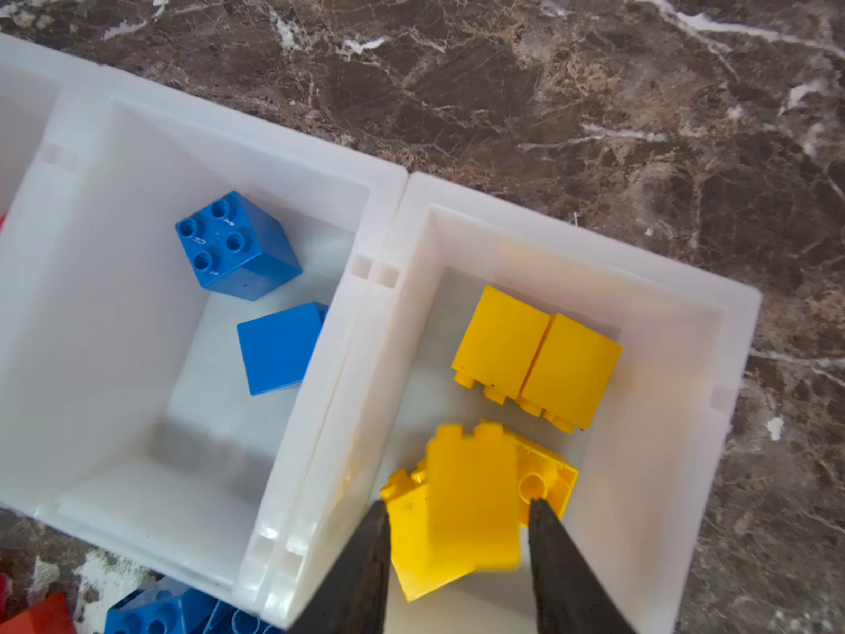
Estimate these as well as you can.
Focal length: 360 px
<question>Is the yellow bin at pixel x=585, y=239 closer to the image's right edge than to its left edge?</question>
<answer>yes</answer>
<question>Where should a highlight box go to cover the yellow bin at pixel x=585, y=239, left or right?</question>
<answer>right</answer>
